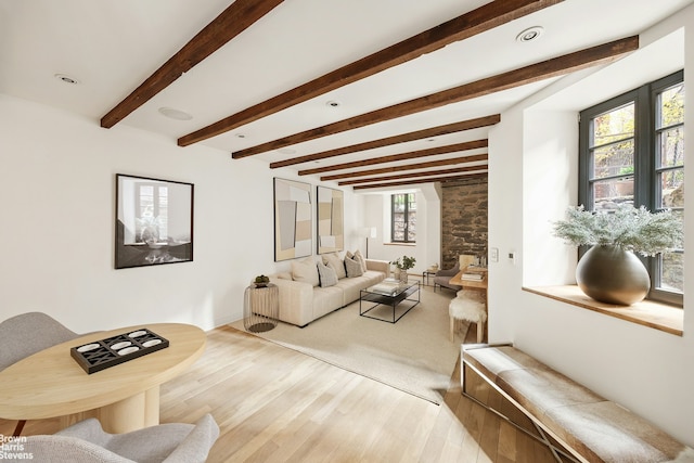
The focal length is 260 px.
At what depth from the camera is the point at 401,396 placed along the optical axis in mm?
2182

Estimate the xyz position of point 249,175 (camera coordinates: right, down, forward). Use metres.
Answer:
(-1.51, -0.88, 4.06)

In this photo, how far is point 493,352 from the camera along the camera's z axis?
84.2 inches

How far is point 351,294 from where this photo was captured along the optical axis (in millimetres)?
4711

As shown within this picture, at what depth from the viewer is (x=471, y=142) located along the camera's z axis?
3252 mm

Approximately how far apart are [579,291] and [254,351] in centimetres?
316

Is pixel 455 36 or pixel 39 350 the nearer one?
pixel 455 36

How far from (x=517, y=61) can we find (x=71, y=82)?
123 inches

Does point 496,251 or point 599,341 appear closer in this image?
point 599,341

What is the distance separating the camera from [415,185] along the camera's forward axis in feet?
20.1

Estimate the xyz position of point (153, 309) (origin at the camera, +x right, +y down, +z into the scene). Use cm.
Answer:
(-220, 89, 296)

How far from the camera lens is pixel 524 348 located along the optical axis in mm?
2232

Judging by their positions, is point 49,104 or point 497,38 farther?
point 49,104

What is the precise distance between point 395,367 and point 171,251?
2849 millimetres

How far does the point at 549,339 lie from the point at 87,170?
4327mm

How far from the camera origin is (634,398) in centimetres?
150

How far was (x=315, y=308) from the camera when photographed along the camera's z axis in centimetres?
382

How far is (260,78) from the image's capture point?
1847 mm

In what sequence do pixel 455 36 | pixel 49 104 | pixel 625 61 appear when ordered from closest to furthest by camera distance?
pixel 455 36, pixel 625 61, pixel 49 104

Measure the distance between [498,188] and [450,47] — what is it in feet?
5.08

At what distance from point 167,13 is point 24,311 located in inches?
106

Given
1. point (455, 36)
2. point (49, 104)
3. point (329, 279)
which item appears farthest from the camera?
point (329, 279)

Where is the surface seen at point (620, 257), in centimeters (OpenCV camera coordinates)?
(181, 17, 172)
